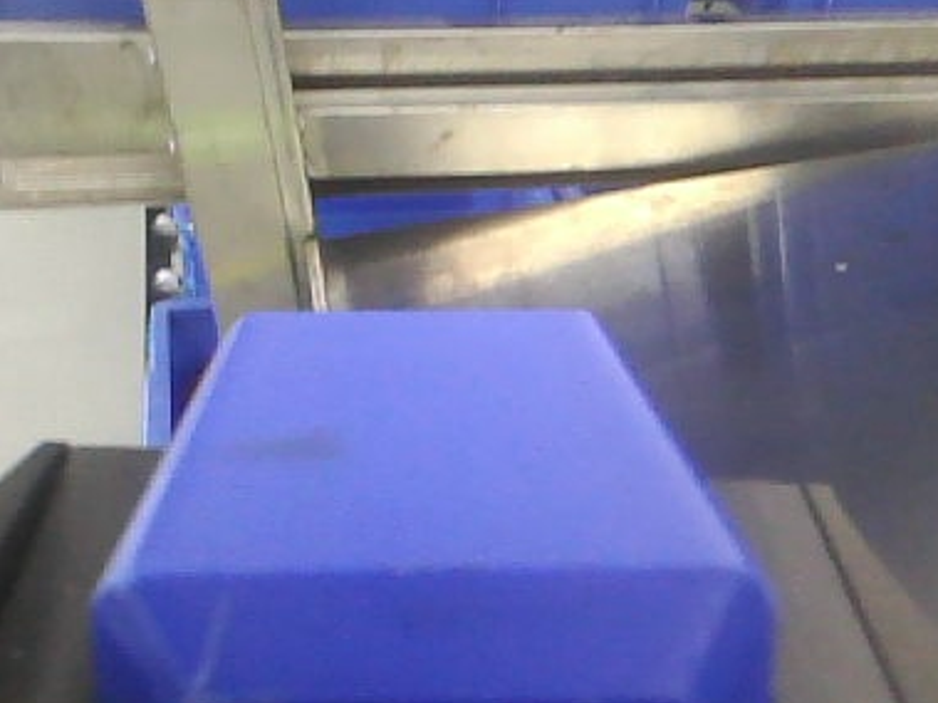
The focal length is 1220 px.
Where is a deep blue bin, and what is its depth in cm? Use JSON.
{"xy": [436, 620], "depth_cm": 7.2}
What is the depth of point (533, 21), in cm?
70.1
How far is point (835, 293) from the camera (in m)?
0.579
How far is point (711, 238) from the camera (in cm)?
63.1
